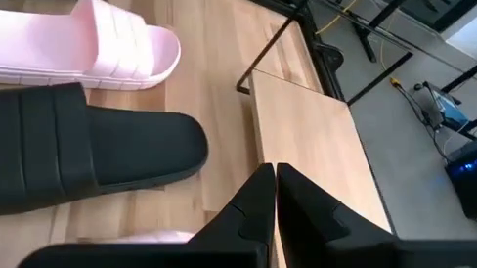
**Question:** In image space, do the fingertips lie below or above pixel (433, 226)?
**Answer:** above

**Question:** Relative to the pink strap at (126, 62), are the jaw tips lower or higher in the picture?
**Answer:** lower

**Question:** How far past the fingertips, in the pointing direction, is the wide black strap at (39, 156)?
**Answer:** roughly 123 millimetres

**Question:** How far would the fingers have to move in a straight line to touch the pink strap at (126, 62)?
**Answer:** roughly 304 millimetres

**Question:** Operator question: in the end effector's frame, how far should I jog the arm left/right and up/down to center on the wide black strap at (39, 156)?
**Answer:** left by 173 millimetres, down by 54 millimetres

